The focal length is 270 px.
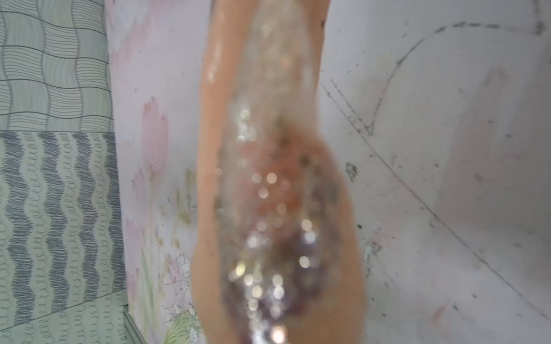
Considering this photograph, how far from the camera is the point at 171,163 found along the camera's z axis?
0.359 metres

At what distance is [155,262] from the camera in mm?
448

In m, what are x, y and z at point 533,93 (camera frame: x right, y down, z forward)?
(0.095, -0.027, 0.100)

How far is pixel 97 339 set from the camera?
0.617 meters

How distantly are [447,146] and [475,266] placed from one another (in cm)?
5.0

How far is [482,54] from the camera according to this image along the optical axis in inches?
4.33

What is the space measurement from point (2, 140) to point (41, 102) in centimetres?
9.3

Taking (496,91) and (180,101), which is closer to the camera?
(496,91)

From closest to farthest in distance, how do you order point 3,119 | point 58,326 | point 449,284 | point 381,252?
point 449,284, point 381,252, point 3,119, point 58,326

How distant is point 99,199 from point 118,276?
183 millimetres

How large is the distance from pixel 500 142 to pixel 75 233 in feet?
2.355

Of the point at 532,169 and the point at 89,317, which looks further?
the point at 89,317

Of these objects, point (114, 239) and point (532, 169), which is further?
point (114, 239)

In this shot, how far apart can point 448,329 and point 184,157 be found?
0.958 ft

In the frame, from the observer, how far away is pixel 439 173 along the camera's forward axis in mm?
125

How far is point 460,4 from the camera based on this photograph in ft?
0.374

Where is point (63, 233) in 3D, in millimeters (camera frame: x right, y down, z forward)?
(-452, 123, 562)

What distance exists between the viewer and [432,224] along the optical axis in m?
0.129

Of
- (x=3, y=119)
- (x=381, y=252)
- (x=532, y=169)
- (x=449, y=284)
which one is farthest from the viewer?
(x=3, y=119)

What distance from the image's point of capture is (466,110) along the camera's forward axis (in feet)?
0.379

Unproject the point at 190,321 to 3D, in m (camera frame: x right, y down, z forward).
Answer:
(-0.113, 0.185, 0.354)

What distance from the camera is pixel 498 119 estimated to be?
0.355 ft

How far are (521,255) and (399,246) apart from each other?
0.155 feet
